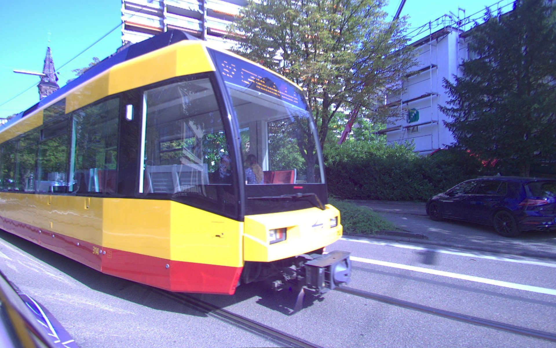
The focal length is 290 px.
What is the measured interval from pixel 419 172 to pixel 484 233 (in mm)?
6608

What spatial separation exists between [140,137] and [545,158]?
13.7 m

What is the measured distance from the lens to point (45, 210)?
5187 millimetres

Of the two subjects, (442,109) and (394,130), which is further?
(394,130)

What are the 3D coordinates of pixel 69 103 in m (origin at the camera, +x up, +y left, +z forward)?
(1.11, 3.35, 4.74)

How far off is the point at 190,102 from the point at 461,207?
8.73 m

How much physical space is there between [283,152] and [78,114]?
3.38 metres

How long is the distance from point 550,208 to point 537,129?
574 cm

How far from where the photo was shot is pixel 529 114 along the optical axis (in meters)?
10.2

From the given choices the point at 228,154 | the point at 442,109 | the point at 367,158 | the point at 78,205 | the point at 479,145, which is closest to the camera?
the point at 228,154

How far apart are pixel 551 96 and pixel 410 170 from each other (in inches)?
217

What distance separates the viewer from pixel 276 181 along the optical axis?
2.47 meters

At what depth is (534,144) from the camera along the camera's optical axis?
1047cm

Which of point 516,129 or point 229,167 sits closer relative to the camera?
point 229,167

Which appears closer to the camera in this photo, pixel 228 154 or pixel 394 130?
pixel 228 154

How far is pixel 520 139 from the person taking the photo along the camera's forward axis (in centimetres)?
1138

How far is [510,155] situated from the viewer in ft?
36.8

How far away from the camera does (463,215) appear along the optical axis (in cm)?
846

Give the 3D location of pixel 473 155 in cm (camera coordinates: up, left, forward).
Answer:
(69, -816, 1182)

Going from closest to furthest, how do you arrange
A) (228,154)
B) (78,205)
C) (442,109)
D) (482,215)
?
1. (228,154)
2. (78,205)
3. (482,215)
4. (442,109)

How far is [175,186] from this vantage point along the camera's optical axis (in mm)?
3810

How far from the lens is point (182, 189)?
2772 mm

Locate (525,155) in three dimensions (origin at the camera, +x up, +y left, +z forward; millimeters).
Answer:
(653, -9448, 10837)
